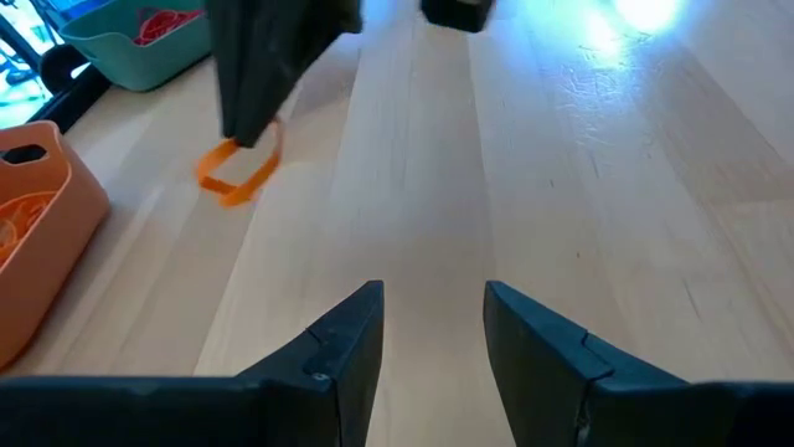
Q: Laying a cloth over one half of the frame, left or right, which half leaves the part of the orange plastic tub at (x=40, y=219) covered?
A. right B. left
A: B. left
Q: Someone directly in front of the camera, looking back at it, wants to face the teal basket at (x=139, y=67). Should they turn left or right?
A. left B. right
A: B. right
